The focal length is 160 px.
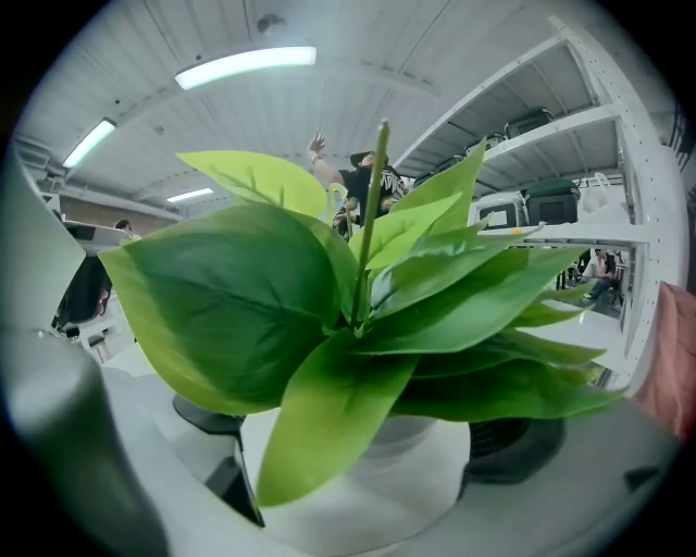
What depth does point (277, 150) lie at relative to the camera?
2630 mm

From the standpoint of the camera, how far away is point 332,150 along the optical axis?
2.87 m

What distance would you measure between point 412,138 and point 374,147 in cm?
80.3

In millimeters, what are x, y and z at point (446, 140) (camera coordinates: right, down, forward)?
(870, -1244, 1091)

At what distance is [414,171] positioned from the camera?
168.3 centimetres

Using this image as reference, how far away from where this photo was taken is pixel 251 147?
2354mm

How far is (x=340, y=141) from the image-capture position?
2608mm

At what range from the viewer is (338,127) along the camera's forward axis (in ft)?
7.28

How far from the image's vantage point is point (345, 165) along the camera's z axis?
3.30 metres

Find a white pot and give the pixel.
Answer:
(374, 483)

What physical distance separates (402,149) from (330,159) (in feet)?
5.04

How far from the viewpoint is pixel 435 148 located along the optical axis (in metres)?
1.23

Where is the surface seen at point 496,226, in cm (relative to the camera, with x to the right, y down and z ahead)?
(88.5, -31.8, 77.3)
